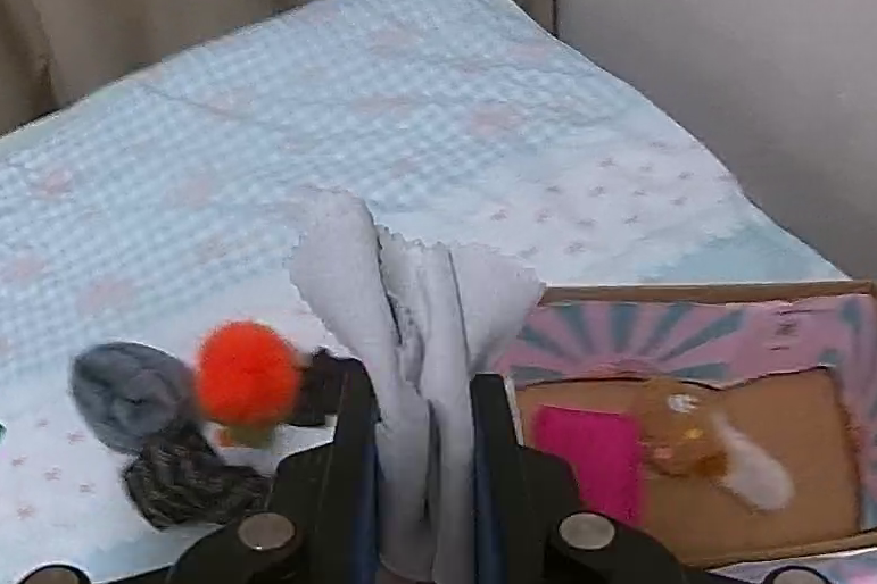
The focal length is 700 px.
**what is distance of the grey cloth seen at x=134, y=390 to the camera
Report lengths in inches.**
17.4 in.

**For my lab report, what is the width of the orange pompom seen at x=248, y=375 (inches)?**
2.9 in.

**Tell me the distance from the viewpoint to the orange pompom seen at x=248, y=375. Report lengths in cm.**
44.7 cm.

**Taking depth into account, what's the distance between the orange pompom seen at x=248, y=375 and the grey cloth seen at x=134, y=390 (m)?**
0.084 m.

